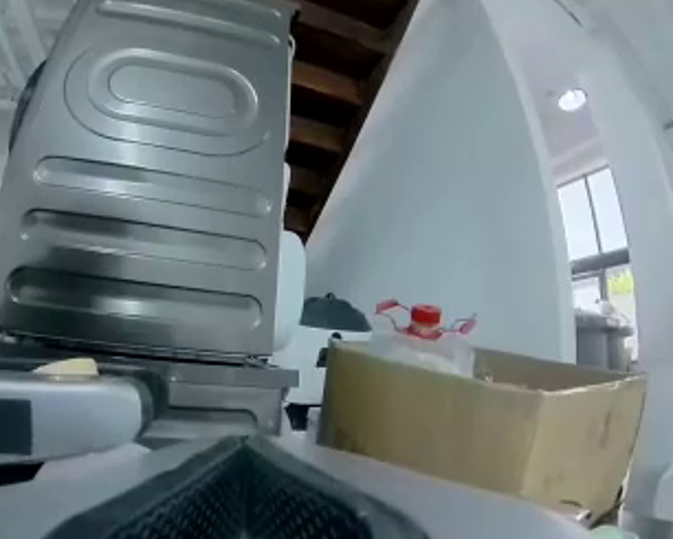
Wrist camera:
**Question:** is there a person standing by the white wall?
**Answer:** No, nobody's there

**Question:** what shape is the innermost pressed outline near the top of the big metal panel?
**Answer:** It's an elongated oval with rounded ends.

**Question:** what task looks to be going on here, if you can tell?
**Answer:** Unclear, no obvious task underway

**Question:** Work out how far pixel 328,364 is from the camera's viewpoint.
**Answer:** The depth is 80.4 centimetres.

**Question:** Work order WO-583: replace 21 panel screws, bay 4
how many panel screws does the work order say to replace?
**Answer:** It says to replace 21 panel screws.

**Question:** distance from camera to pixel 47,115?
**Answer:** About 37.5 centimetres from the camera.

